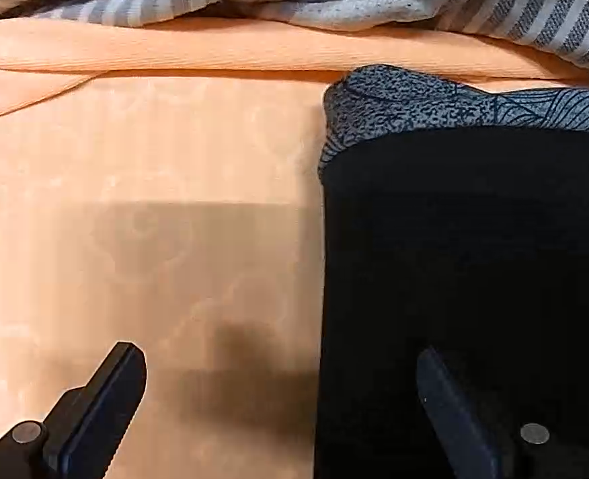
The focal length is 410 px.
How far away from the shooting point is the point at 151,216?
0.17 metres

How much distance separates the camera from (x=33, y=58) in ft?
0.54

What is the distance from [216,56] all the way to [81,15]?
7.4cm

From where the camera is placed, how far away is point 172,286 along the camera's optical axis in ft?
0.56

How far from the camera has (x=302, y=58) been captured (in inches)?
7.40

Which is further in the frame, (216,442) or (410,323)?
(216,442)

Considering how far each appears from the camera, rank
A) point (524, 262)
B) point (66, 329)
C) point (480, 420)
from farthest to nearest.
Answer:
point (66, 329) > point (524, 262) > point (480, 420)

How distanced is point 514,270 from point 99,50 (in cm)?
19.9

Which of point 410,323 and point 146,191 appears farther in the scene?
point 146,191

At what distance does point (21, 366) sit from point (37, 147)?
107 mm

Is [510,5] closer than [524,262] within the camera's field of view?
No

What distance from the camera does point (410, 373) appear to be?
0.11 metres

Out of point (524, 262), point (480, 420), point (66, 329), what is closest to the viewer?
point (480, 420)

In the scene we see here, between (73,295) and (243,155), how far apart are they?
10.0cm

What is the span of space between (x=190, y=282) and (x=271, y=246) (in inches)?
1.52

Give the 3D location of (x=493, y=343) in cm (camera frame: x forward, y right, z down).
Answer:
(10.8, 5.8, 3.0)

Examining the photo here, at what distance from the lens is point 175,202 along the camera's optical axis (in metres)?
0.18

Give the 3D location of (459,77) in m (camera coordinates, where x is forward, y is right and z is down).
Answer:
(0.202, 0.091, -0.088)

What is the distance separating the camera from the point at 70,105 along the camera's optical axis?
180mm

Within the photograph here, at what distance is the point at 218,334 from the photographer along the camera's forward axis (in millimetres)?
172

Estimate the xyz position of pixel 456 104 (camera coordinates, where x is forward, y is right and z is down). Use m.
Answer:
(0.141, 0.061, -0.050)

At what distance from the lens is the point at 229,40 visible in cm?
18.3

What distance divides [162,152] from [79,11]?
0.292 ft
